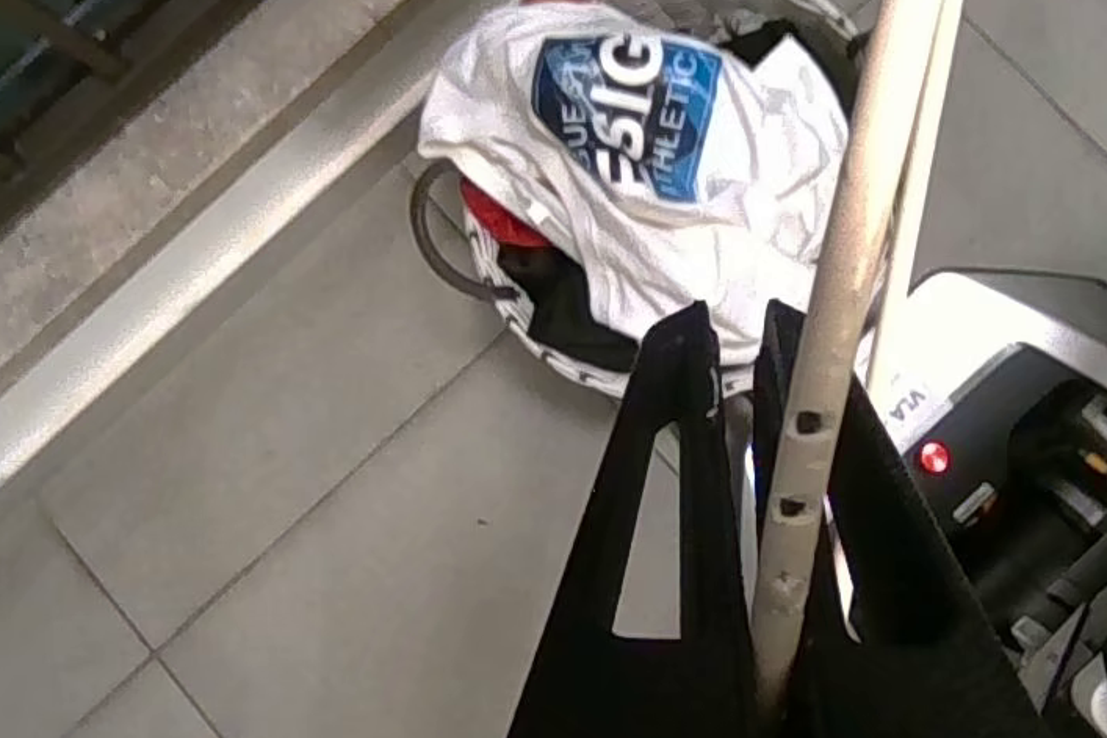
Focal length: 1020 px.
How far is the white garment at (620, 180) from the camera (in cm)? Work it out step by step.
Physical size ≈ 22.2 cm
Edge pixels: (590, 309), (656, 30)
Size in the image = √((656 − 590)² + (309 − 30)²) = 287 px
Distance from the camera = focal length × physical size ÷ size in the image = 1020 × 22.2 ÷ 287 = 78.9 cm
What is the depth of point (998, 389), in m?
0.92
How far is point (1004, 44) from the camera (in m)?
1.19
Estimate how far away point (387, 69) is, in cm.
108.5
